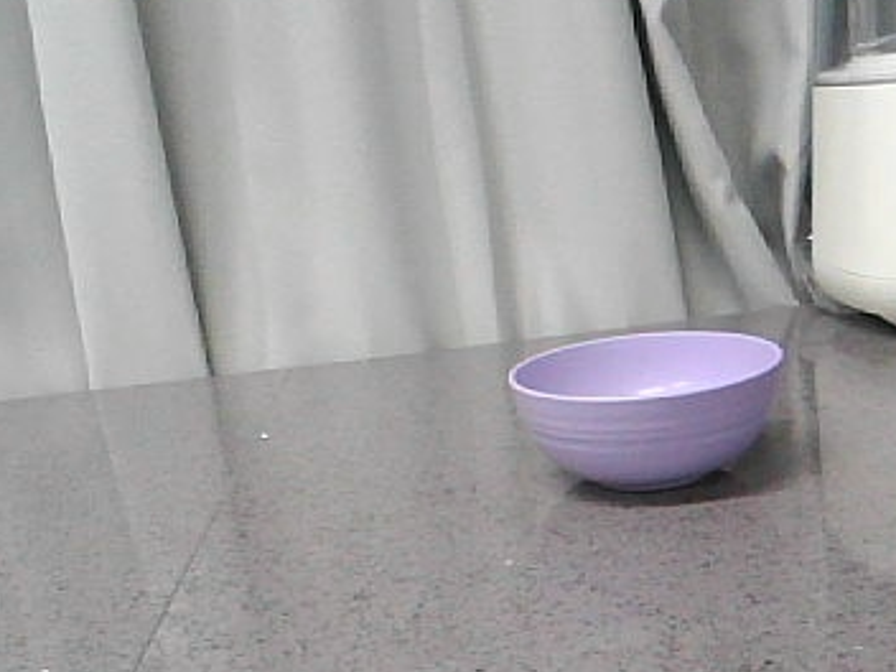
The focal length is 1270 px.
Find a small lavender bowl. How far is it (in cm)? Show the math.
Location: (642, 411)
Endpoints: (518, 411), (767, 411)
Span in pixels = 767 − 518 = 249 px
Physical span ≈ 11.7 cm
Depth = focal length × physical span ÷ span in pixels = 1270 × 11.7 ÷ 249 = 59.7 cm
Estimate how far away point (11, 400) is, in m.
1.020
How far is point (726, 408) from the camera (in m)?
0.577
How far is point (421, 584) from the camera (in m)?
0.548
